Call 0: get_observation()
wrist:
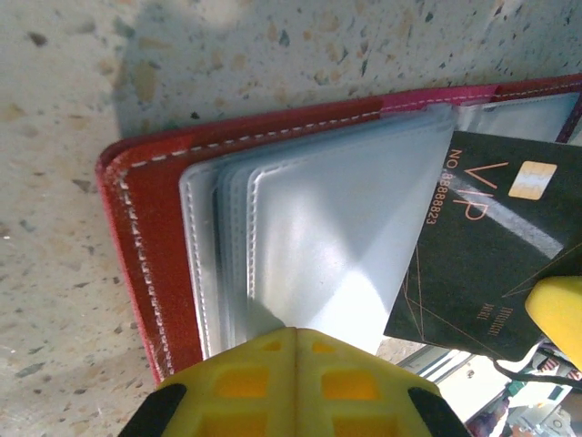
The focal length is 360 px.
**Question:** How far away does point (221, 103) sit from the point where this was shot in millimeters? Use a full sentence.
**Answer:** The distance from the camera to point (221, 103) is 61 mm.

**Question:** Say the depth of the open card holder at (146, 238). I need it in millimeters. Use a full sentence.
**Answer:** The open card holder at (146, 238) has a depth from the camera of 61 mm.

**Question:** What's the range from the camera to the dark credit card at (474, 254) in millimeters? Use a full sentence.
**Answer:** The camera sees the dark credit card at (474, 254) at a depth of 110 mm.

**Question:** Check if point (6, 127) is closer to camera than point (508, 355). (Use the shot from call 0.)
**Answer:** yep

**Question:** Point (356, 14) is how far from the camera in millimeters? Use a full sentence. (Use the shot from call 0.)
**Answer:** Point (356, 14) appears at a camera distance of 66 mm.

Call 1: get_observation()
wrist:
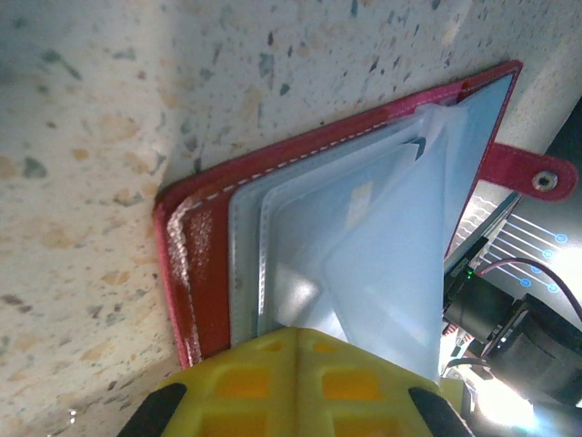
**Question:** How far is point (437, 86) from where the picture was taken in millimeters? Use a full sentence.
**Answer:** Point (437, 86) appears at a camera distance of 103 mm.

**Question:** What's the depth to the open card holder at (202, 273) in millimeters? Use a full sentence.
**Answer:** From the viewpoint of this photo, the open card holder at (202, 273) is 61 mm away.

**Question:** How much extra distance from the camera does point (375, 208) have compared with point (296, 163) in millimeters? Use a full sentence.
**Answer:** The additional distance from the camera to point (375, 208), beyond point (296, 163), is 30 mm.

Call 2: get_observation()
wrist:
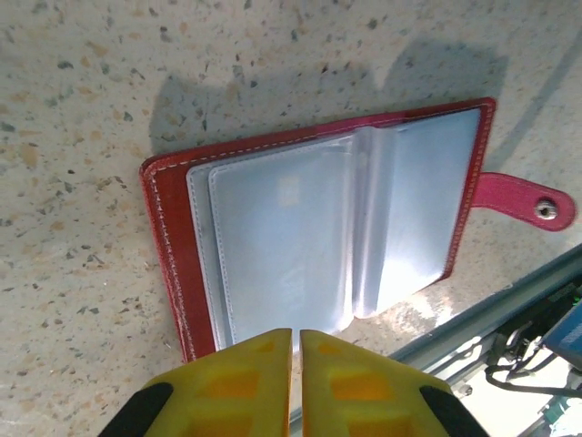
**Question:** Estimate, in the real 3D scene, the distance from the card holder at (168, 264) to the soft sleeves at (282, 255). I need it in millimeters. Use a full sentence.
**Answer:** As the crow flies, the card holder at (168, 264) to the soft sleeves at (282, 255) is 40 mm.

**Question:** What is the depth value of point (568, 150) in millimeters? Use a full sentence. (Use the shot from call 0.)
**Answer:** The range from the camera to point (568, 150) is 92 mm.

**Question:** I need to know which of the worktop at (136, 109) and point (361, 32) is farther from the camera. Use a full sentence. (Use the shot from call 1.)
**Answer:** Of the worktop at (136, 109) and point (361, 32), the more distant from the viewpoint is point (361, 32).

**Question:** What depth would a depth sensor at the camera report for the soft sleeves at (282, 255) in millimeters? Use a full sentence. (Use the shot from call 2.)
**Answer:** The range from the camera to the soft sleeves at (282, 255) is 129 mm.

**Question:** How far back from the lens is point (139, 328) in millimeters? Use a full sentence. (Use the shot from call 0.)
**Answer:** From the lens, point (139, 328) is about 73 mm away.

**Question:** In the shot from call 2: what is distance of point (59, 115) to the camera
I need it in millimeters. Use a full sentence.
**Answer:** Point (59, 115) has a depth from the camera of 84 mm.

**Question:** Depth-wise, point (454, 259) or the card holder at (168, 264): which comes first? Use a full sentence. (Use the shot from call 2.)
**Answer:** Measured from the camera, the closer of point (454, 259) and the card holder at (168, 264) is the card holder at (168, 264).

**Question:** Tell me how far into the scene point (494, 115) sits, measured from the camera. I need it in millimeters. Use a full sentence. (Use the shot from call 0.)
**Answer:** Point (494, 115) sits 101 mm from the camera.

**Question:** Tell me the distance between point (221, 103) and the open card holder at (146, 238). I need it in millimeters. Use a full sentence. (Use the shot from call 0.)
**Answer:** A straight line from point (221, 103) to the open card holder at (146, 238) would be 26 mm long.

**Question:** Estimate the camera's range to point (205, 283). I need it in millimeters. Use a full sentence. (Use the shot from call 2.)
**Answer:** Point (205, 283) sits 119 mm from the camera.

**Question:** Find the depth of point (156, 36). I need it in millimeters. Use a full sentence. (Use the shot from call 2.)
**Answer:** The camera sees point (156, 36) at a depth of 88 mm.

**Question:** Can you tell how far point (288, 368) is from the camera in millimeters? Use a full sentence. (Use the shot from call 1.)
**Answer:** The distance from the camera to point (288, 368) is 69 mm.

